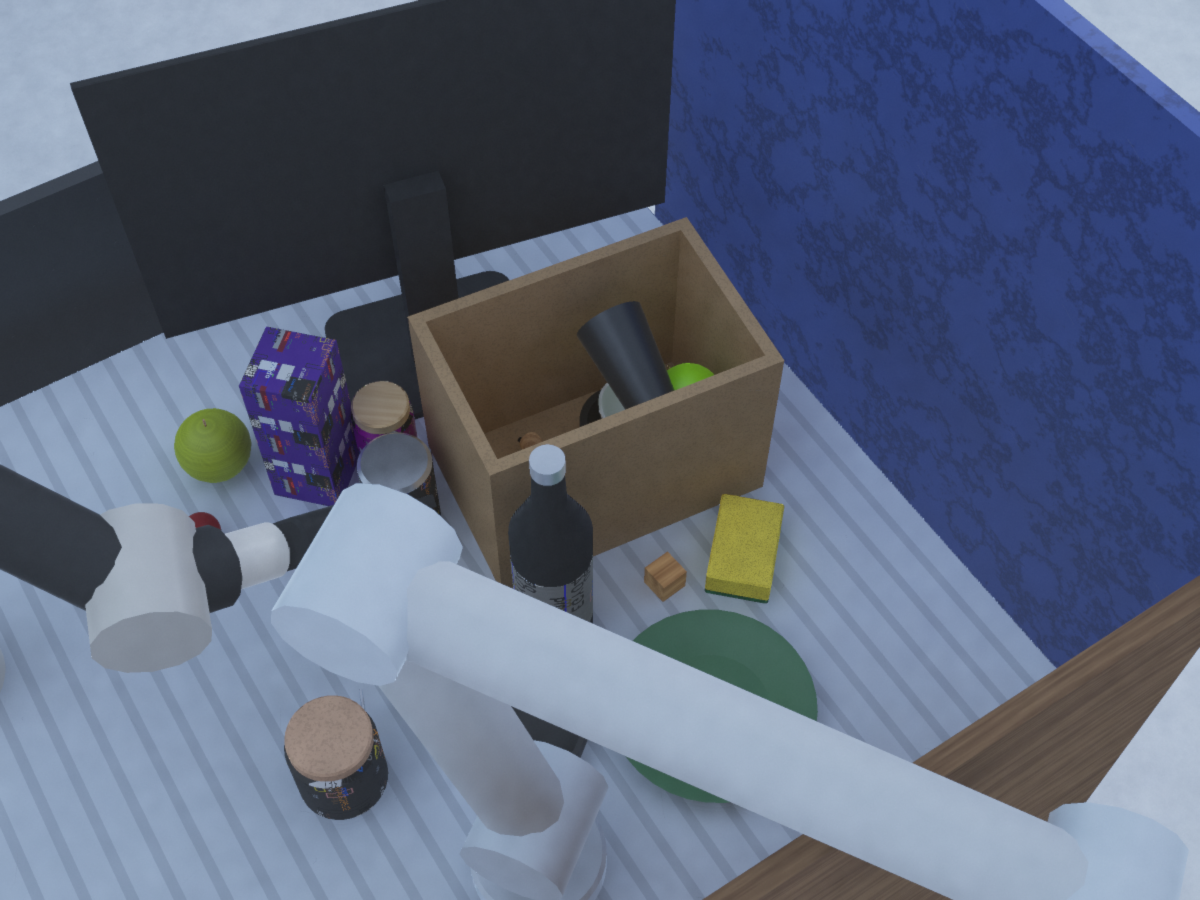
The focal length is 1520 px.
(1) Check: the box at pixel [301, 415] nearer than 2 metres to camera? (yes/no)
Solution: Yes.
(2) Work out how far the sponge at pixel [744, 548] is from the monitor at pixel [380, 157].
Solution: 0.52 metres.
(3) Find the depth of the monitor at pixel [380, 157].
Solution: 1.44 metres.
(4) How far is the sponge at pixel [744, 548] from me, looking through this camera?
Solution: 1.52 metres.
